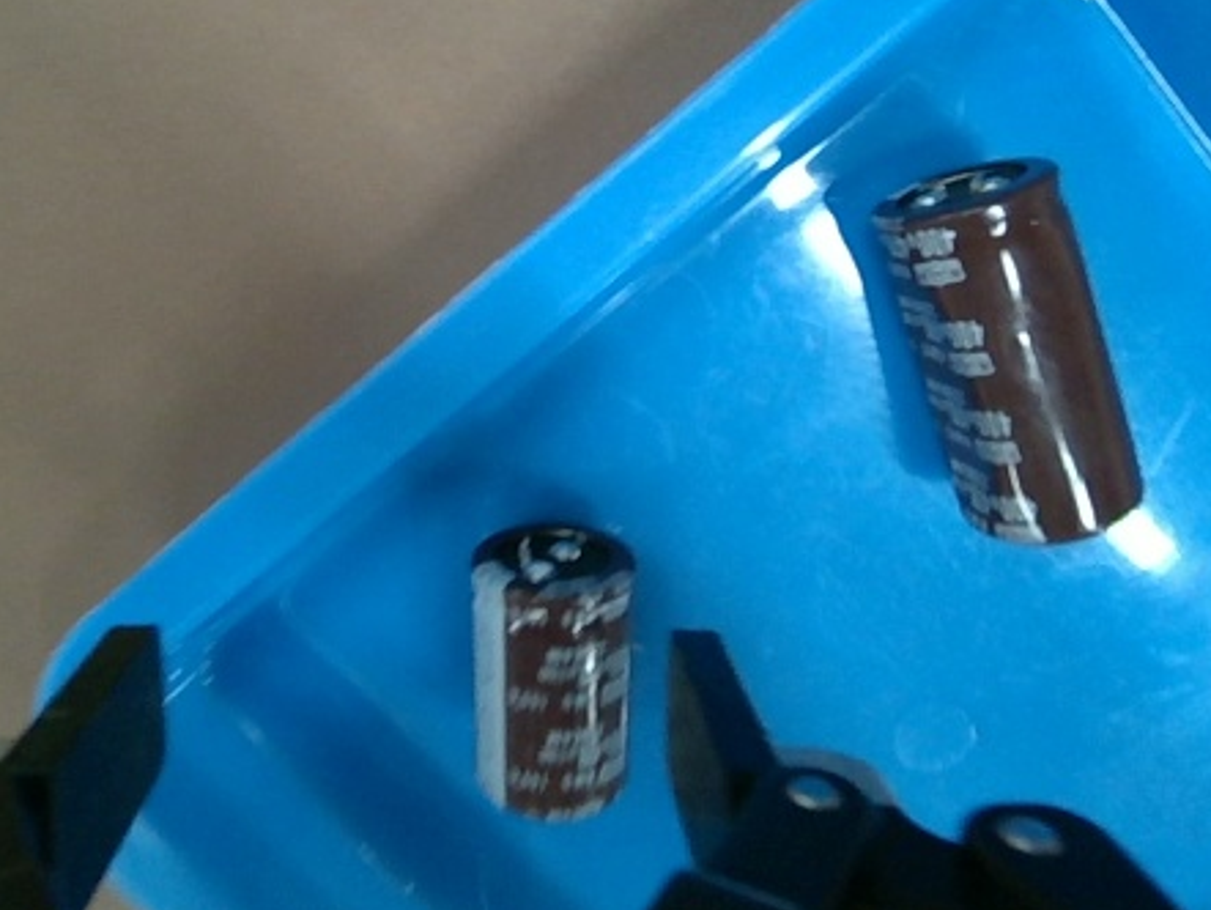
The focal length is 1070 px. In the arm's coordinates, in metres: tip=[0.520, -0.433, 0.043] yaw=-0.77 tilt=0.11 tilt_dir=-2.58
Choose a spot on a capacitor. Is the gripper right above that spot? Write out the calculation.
Capacitor: at (552, 664)
Going straight down, the gripper lands at: (434, 566)
Offset right in the picture ≈ 0.022 m
Offset up in the picture ≈ -0.007 m
Picture right, in the arm's axes = (cos(yaw), sin(yaw)) = (cos(-0.77), sin(-0.77)) = (0.718, -0.696)
Picture up, in the arm's axes = (-sin(yaw), cos(yaw)) = (0.696, 0.718)
Move = offset right × picture right + offset up × picture up = 0.022 × (0.718, -0.696) + (-0.007) × (0.696, 0.718) = (0.011, -0.020) m
Goal = tip + move = (0.520, -0.433) + (0.011, -0.020) = (0.531, -0.453) m
Length of the move = √(0.011² + (-0.020)²) = 0.023 m
Lined up (within 0.02 m)? 0.023 ≥ 0.02, so no
